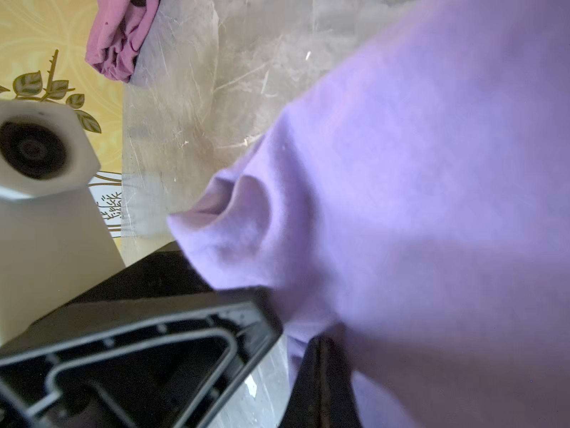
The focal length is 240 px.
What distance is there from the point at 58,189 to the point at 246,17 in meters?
0.133

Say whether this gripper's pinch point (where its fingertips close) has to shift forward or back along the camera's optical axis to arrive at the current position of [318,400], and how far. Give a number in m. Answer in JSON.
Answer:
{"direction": "back", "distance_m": 0.031}

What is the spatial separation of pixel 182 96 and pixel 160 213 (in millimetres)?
123

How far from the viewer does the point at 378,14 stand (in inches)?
3.31

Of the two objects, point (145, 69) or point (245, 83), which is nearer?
point (245, 83)

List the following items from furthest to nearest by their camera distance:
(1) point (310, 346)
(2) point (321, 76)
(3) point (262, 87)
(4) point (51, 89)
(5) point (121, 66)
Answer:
(4) point (51, 89), (5) point (121, 66), (3) point (262, 87), (2) point (321, 76), (1) point (310, 346)

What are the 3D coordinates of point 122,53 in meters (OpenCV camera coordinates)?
(-0.216, -0.201, 0.348)

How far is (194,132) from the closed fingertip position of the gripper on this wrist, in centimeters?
18.7

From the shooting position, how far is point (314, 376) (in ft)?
0.232

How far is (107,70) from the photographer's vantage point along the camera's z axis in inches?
15.15

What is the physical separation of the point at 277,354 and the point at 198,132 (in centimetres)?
16.8

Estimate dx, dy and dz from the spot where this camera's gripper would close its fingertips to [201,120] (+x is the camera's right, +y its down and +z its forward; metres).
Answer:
(-0.078, -0.122, 0.109)

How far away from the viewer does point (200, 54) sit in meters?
0.205

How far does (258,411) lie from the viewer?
0.149 meters

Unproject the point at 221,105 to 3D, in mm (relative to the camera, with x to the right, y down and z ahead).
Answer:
(-45, -72, 178)

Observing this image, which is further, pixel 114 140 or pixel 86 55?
pixel 114 140

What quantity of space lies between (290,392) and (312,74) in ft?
0.383

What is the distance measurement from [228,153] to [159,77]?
0.184 metres

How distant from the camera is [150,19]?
0.964 ft

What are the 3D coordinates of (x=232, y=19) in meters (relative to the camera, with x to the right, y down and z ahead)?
(-0.034, -0.121, 0.166)

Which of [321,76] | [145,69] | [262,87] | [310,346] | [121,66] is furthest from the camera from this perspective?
[121,66]

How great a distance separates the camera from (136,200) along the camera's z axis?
0.376m

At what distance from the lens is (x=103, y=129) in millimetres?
489

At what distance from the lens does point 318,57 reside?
0.354ft

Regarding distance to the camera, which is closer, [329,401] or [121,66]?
[329,401]

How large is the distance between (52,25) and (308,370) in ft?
1.943
